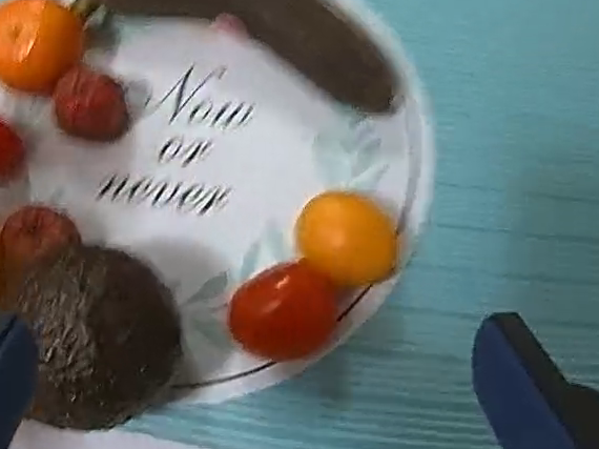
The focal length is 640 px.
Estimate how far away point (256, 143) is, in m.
0.26
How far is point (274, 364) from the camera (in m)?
0.22
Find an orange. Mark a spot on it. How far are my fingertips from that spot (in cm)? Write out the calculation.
Where the fingertips would meet: at (260, 321), depth ≈ 12.9 cm
Orange: at (343, 235), depth ≈ 21.0 cm
Forward = object depth - fingertip depth = 21.0 - 12.9 = 8.1 cm
Right of the fingertips ≈ 2.8 cm
Down from the fingertips ≈ -0.6 cm
Straight-line distance = sqrt(forward^2 + right^2 + down^2) = sqrt(8.1^2 + 2.8^2 + (-0.6)^2) = 8.6 cm
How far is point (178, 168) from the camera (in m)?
0.26
